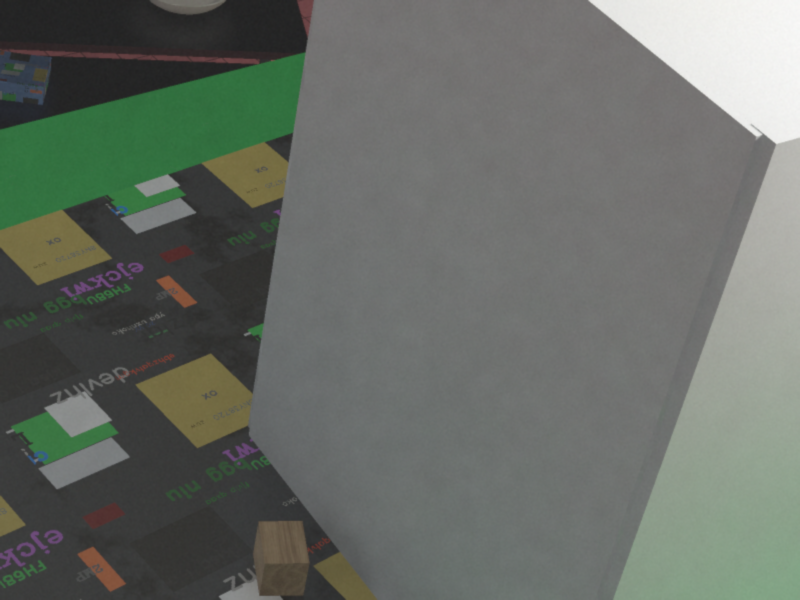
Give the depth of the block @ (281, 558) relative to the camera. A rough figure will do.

Approximately 38 inches.

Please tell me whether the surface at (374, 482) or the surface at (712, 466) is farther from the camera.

The surface at (374, 482) lies farther out.

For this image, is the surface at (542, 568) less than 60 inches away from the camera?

Yes.

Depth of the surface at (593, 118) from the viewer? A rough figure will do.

Approximately 29 inches.

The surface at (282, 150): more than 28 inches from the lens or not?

Yes.

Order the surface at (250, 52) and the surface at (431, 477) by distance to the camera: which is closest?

the surface at (431, 477)

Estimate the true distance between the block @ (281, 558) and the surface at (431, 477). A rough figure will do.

It's about 4 inches.

